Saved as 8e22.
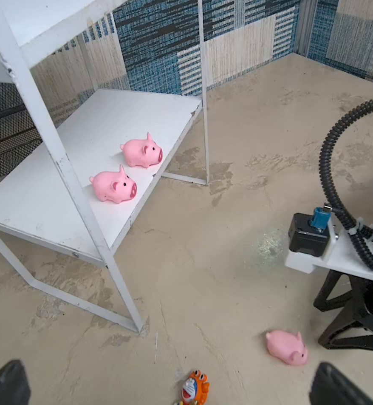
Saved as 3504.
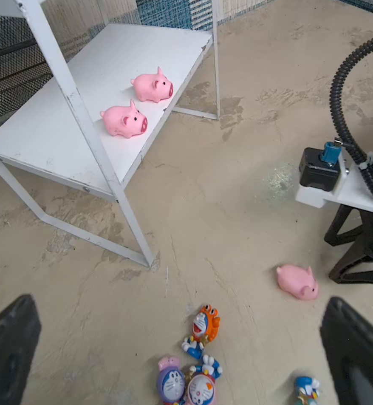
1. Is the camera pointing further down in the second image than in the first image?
yes
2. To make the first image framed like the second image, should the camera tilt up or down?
down
